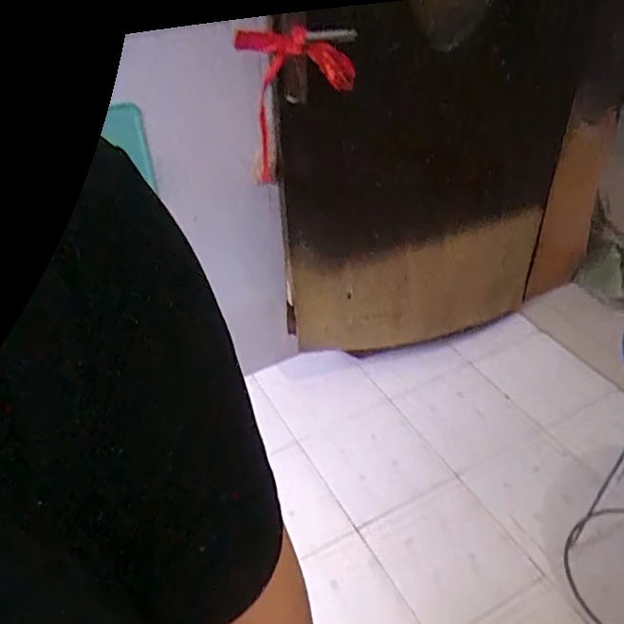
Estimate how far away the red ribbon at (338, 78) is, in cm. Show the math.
Opposite edges: (266, 29), (266, 183)
Physical size ≈ 32.9 cm
Size in the image = 183 - 29 = 154 px
Focal length ≈ 600 px
Distance = focal length × physical size / size in the image = 600 × 32.9 / 154 = 128.2 cm
